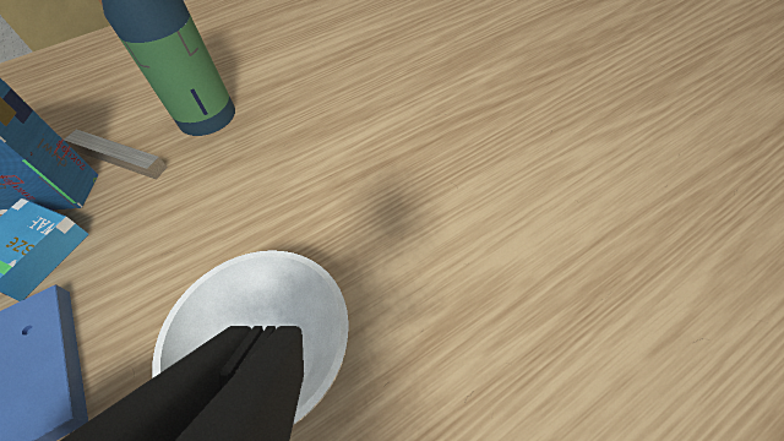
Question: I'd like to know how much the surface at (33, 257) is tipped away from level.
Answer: 89 degrees.

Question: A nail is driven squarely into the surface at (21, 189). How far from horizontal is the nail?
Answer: 0 degrees.

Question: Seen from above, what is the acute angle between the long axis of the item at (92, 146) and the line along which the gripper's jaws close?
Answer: 23 degrees.

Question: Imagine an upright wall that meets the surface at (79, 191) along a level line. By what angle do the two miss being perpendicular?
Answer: 90 degrees.

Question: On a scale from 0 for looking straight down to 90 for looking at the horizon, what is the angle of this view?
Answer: 35 degrees.

